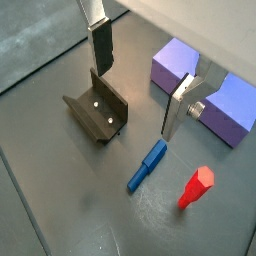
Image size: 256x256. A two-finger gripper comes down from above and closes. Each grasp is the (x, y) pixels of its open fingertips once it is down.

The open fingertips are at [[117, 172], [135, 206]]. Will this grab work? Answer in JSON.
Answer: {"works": false, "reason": "off_balance"}

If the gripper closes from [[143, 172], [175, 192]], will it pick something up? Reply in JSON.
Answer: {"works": false, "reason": "finger_hits_object"}

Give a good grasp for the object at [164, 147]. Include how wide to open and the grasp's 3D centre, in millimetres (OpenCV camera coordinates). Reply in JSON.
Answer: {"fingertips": [[138, 157], [155, 177]], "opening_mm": 44, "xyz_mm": [42, 58, 305]}

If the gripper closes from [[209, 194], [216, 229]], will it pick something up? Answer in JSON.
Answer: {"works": false, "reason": "finger_hits_object"}

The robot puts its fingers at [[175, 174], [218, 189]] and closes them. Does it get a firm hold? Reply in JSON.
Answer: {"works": true}

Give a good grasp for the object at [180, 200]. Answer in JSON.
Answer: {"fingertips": [[185, 171], [208, 203]]}

